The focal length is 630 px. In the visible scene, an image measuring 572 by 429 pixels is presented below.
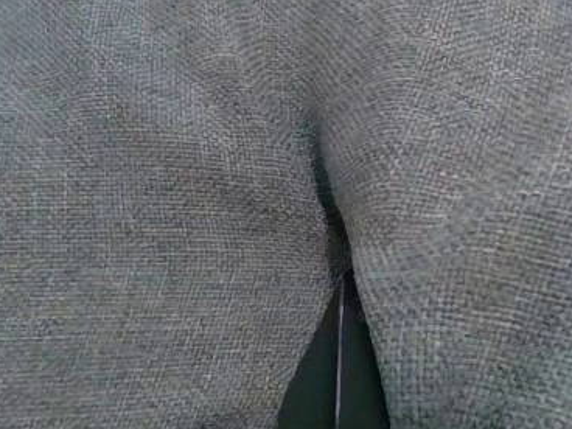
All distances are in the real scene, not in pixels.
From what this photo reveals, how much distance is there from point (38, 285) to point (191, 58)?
1.86 inches

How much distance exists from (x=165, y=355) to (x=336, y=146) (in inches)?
1.62

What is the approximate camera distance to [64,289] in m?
0.11

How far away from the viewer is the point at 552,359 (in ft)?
0.21

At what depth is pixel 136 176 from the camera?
112 millimetres

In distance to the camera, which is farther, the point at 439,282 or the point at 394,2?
the point at 394,2

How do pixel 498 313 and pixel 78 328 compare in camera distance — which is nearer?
pixel 498 313

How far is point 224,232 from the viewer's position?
10.9 centimetres

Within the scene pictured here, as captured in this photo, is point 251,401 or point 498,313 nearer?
point 498,313

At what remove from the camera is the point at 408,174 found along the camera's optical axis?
0.08 m

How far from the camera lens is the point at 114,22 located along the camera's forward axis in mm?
126

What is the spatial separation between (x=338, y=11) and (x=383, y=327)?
2.20 inches

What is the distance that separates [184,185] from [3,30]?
54 millimetres

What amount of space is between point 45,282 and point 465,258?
69 millimetres

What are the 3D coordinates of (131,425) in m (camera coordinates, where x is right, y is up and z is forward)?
(-0.022, -0.030, 0.096)

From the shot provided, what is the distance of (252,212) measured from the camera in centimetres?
11.0

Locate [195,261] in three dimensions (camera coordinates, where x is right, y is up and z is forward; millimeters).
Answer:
(-15, -8, 108)

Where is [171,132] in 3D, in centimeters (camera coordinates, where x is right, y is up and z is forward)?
(-2.0, 1.4, 11.3)

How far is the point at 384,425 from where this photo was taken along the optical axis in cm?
6.8

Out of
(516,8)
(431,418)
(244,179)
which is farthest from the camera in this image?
(244,179)

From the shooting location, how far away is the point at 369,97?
94 mm

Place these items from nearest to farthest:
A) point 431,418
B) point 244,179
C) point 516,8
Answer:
1. point 431,418
2. point 516,8
3. point 244,179
